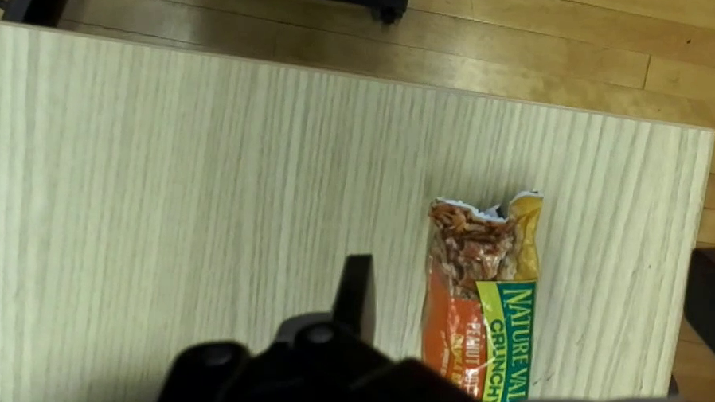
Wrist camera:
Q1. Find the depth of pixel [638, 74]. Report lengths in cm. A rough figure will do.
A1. 92 centimetres

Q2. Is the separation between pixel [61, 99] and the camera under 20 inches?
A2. yes

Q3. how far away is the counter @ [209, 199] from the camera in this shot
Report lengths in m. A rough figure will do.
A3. 0.25 metres

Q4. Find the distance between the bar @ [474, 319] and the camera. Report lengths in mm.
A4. 218 millimetres

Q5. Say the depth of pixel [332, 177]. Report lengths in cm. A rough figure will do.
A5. 24 centimetres

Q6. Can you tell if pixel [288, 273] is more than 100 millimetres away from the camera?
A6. yes

